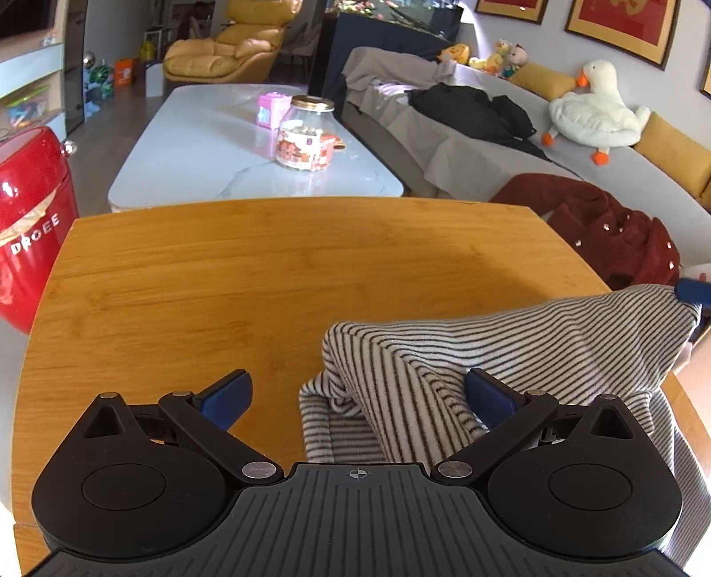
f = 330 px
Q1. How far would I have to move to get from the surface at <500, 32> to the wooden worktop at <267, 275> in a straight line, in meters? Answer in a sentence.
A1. The direct distance between the surface at <500, 32> and the wooden worktop at <267, 275> works out to 2.517 metres.

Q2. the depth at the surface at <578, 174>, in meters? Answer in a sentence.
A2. The surface at <578, 174> appears at a camera distance of 1.183 metres.

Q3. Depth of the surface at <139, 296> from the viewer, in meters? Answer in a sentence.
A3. The camera sees the surface at <139, 296> at a depth of 0.189 metres.

